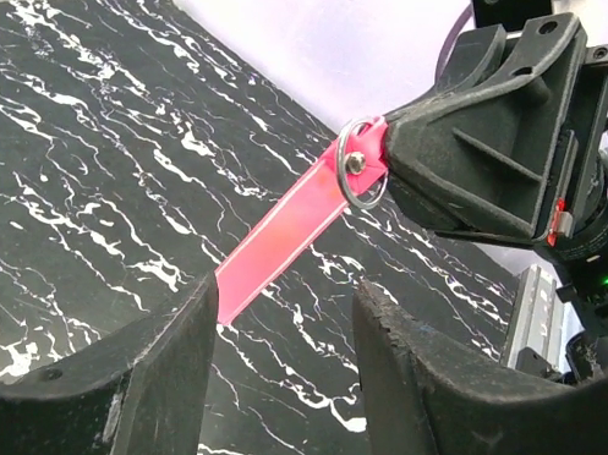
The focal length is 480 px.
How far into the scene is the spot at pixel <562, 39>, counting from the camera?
20.0 cm
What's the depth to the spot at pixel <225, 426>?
33.8 cm
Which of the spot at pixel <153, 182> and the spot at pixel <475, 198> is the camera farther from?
the spot at pixel <153, 182>
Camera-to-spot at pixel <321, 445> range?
36.3 cm
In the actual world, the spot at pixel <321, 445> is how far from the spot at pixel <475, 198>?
26.1 cm
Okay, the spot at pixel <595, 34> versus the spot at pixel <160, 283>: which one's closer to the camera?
the spot at pixel <160, 283>
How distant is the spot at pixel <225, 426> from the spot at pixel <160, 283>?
12.7 cm
